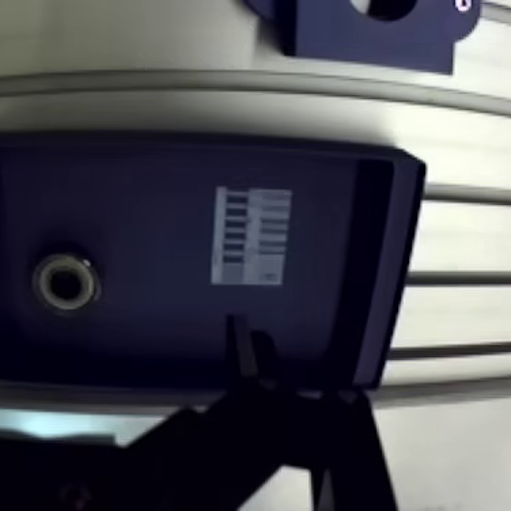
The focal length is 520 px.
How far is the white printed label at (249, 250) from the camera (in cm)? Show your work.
Actual span ~ 4.9 cm
Opposite edges: (247, 285), (254, 190)
Span in pixels = sqrt((254 - 247)**2 + (285 - 190)**2) = 95 px
Distance from the camera = focal length * actual span / span in pixels = 520 * 4.9 / 95 = 26.8 cm
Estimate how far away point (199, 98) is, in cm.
23.1
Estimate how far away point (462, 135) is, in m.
0.236
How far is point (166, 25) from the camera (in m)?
0.217
